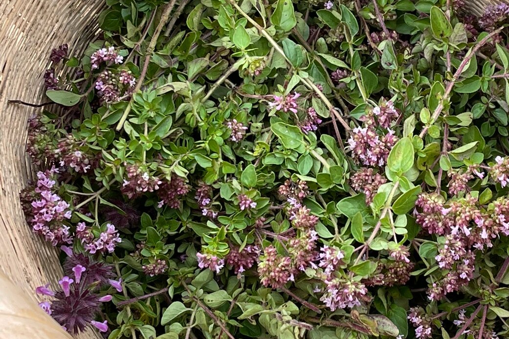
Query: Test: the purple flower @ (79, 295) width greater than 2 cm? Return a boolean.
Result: True
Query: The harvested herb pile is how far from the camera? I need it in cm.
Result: 63.5
